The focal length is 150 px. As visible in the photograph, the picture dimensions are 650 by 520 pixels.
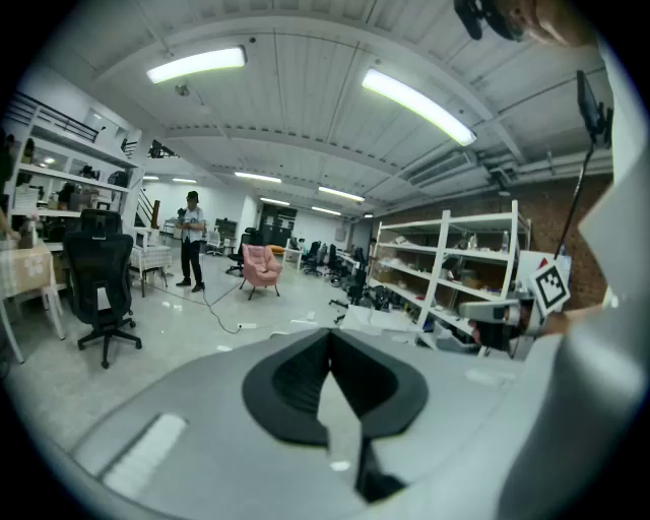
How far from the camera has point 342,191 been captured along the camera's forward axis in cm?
387.8

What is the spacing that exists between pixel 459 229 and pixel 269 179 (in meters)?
4.16

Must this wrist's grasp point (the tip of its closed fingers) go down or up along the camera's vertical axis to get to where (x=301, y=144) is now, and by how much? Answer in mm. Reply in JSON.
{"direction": "up", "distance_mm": 1947}

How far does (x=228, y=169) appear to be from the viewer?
384.4cm

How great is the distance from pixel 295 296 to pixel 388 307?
193.2cm

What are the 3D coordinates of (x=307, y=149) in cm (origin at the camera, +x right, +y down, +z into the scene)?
(-30.7, -183.7, 236.8)

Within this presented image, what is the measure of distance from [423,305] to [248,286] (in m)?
3.23

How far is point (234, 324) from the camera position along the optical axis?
165.1 cm

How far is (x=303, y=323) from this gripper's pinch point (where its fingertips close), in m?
2.21

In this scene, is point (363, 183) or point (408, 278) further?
point (363, 183)

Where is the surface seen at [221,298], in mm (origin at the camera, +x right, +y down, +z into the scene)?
(-1685, 711, 2194)

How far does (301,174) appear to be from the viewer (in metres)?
4.02

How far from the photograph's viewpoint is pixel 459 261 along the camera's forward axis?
2.09m

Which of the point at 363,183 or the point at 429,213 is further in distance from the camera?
the point at 363,183

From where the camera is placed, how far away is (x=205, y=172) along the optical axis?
381.5 cm

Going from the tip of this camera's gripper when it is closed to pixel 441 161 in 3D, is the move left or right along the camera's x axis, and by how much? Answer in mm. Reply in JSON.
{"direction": "right", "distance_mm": 1766}

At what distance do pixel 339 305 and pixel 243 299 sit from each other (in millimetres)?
1822

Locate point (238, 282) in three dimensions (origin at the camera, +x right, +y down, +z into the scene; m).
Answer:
(-1.869, 0.606, 3.031)

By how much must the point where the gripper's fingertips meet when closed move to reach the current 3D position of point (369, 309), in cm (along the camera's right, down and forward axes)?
(64.1, 74.5, 201.8)

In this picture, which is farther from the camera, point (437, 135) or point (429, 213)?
point (429, 213)

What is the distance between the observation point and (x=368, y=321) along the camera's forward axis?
1.70m

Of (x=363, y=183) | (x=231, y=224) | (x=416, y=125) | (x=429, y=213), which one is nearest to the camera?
(x=416, y=125)

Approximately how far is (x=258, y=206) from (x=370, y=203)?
159.38 inches

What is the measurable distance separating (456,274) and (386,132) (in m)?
2.27

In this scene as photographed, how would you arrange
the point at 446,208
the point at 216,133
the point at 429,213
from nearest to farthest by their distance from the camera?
1. the point at 216,133
2. the point at 446,208
3. the point at 429,213

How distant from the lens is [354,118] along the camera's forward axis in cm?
169.3

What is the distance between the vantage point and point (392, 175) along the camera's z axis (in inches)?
103.73
